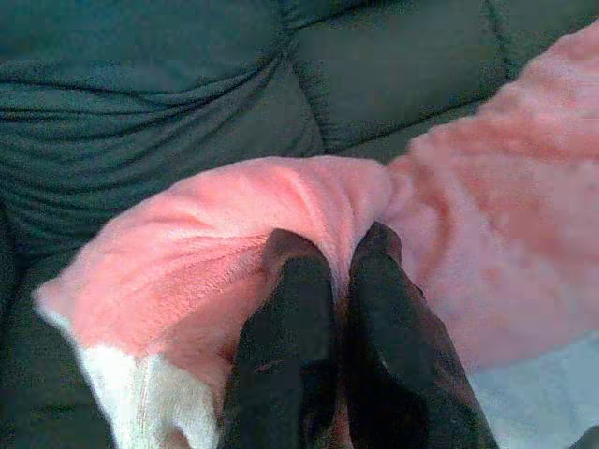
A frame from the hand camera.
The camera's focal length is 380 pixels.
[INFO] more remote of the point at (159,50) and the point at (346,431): The point at (159,50)
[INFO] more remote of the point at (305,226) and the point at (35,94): The point at (35,94)
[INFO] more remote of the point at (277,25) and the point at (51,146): The point at (277,25)
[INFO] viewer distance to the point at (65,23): 0.425 m
